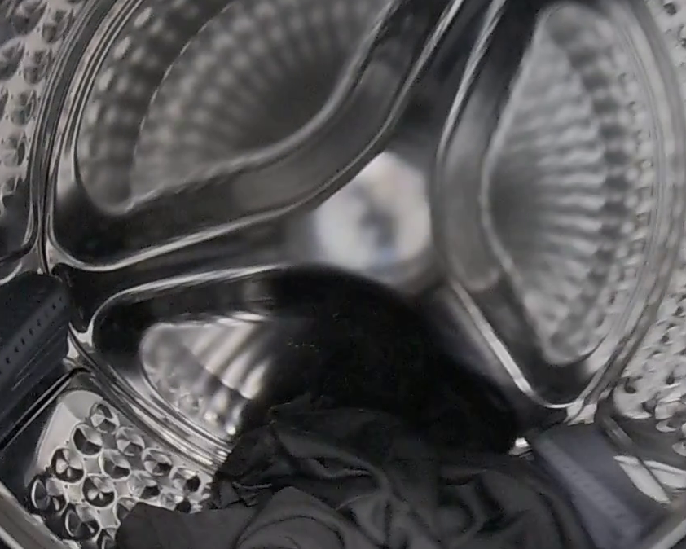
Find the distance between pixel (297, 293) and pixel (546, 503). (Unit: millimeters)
approx. 229 mm
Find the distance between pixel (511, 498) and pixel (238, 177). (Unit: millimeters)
approx. 278 mm
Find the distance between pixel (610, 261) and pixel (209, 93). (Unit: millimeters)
approx. 323 mm
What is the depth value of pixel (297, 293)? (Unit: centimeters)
approx. 32.3 cm
